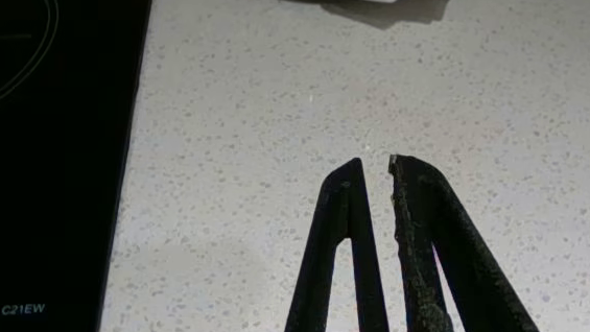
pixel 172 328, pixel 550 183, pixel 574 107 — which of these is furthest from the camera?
pixel 574 107

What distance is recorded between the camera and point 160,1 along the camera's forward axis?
1.631ft

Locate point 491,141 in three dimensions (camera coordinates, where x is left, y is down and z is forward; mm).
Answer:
(-117, -14, 396)

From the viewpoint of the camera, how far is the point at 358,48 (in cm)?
45.4

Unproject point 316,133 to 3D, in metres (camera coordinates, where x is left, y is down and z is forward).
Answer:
(-0.014, -0.019, 0.409)

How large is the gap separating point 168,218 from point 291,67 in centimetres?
13.5

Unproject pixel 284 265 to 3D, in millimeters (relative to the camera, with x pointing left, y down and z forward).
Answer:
(5, 53, 351)

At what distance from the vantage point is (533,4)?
1.544ft

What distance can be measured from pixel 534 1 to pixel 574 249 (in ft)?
0.677

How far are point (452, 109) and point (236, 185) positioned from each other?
14.2cm

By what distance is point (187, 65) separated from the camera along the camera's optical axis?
45.5 cm

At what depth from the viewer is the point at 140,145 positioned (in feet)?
1.355

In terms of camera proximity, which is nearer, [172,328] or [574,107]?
[172,328]

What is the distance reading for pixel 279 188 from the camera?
385 millimetres

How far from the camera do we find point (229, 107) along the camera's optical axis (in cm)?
42.9

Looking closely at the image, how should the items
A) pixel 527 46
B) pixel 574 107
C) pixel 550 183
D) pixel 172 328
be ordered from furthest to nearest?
1. pixel 527 46
2. pixel 574 107
3. pixel 550 183
4. pixel 172 328

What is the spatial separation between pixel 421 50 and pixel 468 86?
44 millimetres

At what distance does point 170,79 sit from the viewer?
1.466ft

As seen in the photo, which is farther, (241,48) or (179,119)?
(241,48)

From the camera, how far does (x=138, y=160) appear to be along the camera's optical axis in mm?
406

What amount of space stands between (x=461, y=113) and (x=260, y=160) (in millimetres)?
127

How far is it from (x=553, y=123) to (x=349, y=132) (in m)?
0.125

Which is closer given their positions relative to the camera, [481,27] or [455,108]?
[455,108]
